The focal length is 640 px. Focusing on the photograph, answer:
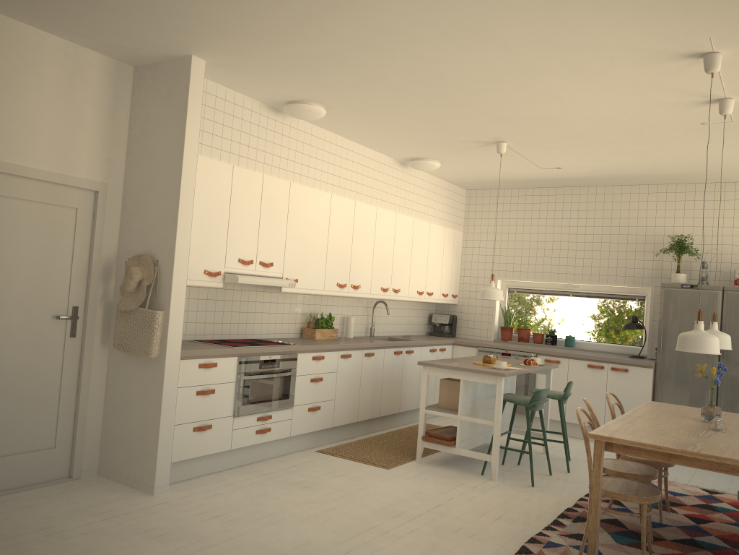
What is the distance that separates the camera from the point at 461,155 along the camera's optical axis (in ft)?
21.6

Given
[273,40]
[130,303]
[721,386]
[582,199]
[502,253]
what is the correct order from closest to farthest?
[273,40]
[130,303]
[721,386]
[582,199]
[502,253]

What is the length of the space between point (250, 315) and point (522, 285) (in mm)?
3915

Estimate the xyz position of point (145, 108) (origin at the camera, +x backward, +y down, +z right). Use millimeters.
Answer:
(-4482, -1152, -1569)

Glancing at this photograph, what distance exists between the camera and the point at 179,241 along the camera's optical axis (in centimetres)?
423

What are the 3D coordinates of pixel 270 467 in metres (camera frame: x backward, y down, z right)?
(-4.99, 1.52, -0.77)

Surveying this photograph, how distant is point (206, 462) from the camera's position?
466 centimetres

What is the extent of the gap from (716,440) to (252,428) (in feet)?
10.4

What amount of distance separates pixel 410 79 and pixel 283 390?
2.64m

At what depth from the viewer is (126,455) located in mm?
4326

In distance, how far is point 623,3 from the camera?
122 inches

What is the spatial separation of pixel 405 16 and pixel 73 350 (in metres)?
3.04

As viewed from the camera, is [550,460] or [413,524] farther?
[550,460]

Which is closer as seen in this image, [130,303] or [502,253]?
[130,303]

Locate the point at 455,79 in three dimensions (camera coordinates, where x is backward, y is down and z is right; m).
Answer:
(-4.33, -1.31, 0.58)

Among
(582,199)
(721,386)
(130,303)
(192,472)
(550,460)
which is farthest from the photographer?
(582,199)

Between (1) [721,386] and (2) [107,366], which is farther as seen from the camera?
(1) [721,386]

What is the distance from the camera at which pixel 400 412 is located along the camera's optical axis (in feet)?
22.9

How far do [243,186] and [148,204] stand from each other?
90cm

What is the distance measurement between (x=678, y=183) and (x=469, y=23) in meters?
4.71

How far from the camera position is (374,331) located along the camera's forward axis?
7.22 m

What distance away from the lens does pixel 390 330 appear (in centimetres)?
772

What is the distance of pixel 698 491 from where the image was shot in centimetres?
522
